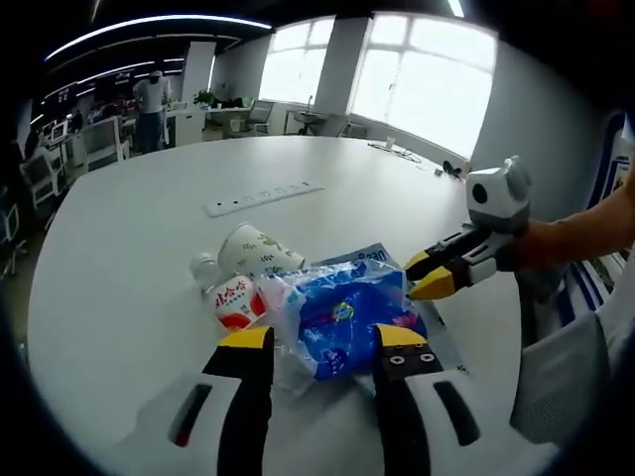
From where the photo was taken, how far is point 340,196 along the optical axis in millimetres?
498

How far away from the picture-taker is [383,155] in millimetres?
1143

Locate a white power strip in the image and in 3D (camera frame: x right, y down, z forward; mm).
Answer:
[264, 198], at (-121, -76, 414)

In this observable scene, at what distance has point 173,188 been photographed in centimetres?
37.9

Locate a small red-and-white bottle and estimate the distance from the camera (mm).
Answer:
[230, 301], 155 mm

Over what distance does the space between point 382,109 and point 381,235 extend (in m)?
2.52

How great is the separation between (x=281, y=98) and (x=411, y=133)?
260.2 cm

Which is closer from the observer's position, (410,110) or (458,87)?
(458,87)

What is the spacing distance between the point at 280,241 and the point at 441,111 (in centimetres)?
244.5

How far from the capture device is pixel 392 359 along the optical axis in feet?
0.25

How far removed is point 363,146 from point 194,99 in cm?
297.8

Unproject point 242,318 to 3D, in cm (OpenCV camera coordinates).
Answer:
(-6.3, 6.5, 14.6)

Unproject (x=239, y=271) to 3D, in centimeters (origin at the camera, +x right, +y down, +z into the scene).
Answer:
(-8.3, 3.5, 19.4)

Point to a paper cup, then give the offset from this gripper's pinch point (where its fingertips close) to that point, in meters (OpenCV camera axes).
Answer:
(254, 253), offset (-0.066, -0.033, 0.078)

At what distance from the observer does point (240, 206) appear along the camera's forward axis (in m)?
0.37

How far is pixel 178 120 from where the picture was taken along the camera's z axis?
1.90m

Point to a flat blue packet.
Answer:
(349,317)

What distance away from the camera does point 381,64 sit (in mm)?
1955

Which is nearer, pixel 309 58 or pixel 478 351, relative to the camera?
pixel 478 351

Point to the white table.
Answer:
(119, 297)

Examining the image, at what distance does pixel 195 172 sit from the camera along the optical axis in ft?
1.54

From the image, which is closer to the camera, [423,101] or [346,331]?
[346,331]
